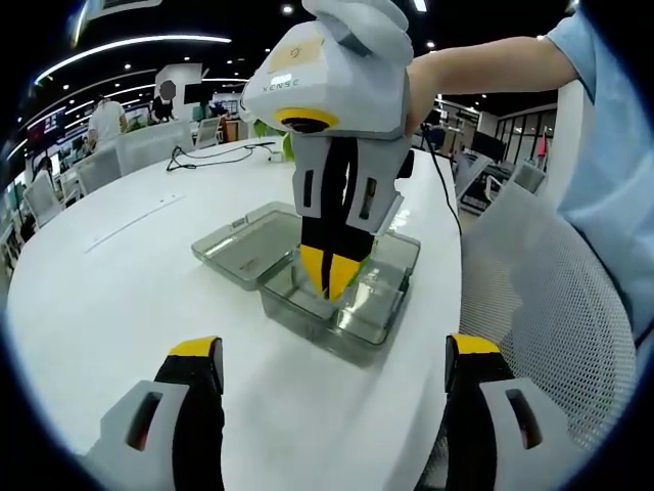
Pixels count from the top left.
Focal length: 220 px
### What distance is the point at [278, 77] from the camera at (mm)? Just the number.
65

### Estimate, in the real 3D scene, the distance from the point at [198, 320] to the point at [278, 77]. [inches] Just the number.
8.4

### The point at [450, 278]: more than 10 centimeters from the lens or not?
Yes

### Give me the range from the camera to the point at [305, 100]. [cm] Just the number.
6.9

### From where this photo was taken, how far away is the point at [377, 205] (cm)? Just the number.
12.9

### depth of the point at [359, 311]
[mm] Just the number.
215

